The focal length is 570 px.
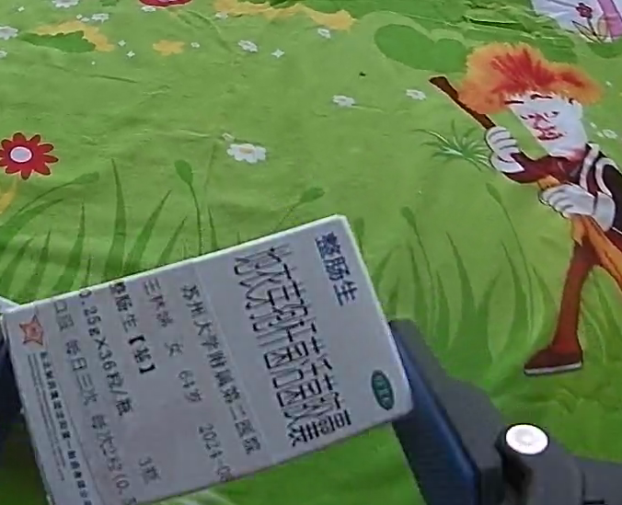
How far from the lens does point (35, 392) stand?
3.43 inches

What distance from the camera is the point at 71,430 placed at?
8.6 centimetres

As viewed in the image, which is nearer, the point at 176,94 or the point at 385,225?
the point at 385,225

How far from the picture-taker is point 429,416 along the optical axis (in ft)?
0.308

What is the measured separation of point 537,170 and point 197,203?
0.690 feet

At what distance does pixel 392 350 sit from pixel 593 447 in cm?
21.3

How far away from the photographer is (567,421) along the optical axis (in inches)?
9.97

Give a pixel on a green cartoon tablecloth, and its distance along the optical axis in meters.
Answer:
(151, 115), 0.315 meters

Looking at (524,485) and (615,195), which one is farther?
(615,195)

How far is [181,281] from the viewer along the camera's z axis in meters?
0.097

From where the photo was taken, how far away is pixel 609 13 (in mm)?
427

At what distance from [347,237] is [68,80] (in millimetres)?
289

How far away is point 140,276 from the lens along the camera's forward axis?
96 mm

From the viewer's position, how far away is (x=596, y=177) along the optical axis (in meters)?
0.342

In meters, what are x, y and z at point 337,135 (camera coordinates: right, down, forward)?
(0.016, -0.068, 0.326)

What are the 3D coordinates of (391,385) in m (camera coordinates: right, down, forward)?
(0.015, 0.024, 0.098)

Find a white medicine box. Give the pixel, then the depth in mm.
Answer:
(205, 363), 93 mm

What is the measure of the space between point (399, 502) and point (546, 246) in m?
0.163

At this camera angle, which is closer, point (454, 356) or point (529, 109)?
point (454, 356)
